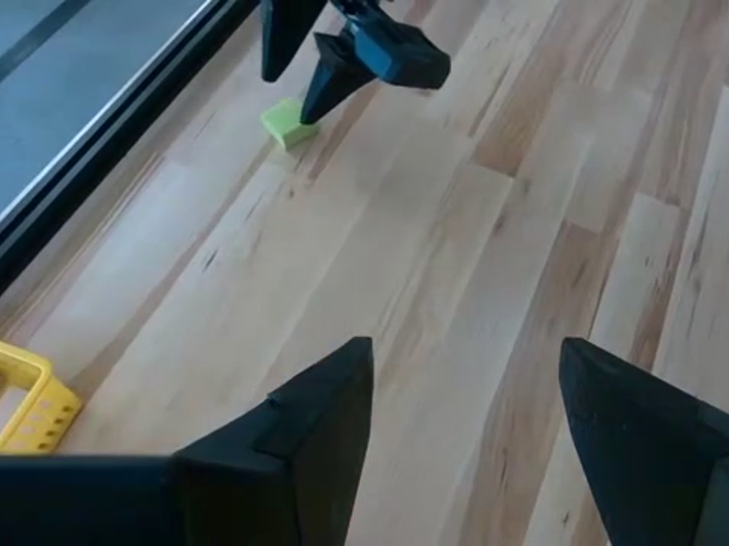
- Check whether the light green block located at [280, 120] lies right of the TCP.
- No
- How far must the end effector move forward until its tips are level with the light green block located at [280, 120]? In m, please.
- Looks like 0.303 metres.
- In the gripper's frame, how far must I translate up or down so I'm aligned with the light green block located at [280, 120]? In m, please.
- It's 0.040 metres up.
